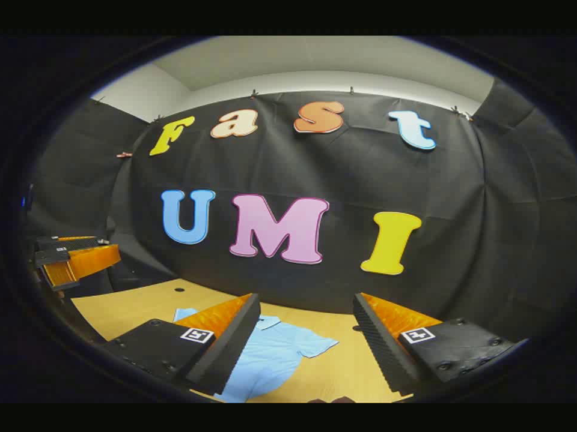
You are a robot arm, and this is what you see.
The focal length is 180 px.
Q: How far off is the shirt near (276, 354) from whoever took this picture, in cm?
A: Close to 40.3 cm.
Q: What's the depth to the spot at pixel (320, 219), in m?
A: About 0.652 m from the camera.
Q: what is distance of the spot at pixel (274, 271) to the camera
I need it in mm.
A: The spot at pixel (274, 271) sits about 714 mm away.
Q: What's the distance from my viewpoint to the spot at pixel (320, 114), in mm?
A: I'd say 630 mm.
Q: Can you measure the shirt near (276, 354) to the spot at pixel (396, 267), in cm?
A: Just about 58.0 cm.
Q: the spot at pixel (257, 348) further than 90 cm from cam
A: no
